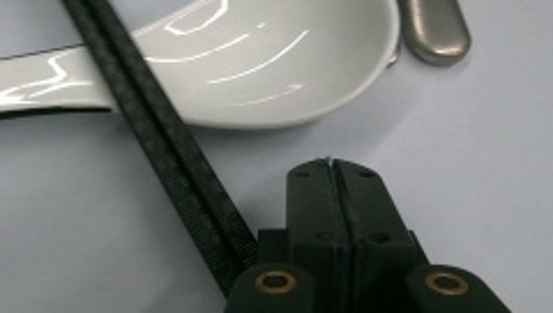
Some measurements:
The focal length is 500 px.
When the black chopsticks at pixel (144, 90) and the spot at (526, 93) are compared by camera distance, the farther is the spot at (526, 93).
The white ceramic spoon at pixel (259, 42) is at a depth of 12.5 cm.
The depth of the spot at (109, 17) is 12.4 cm.
The camera depth at the spot at (123, 10) is 13.9 cm.
The camera sees the spot at (498, 21) at a depth of 14.8 cm.
Of the spot at (201, 77) and the spot at (275, 279), the more remote from the camera is the spot at (201, 77).
In this image, the depth of the spot at (464, 263) is roughly 11.7 cm.
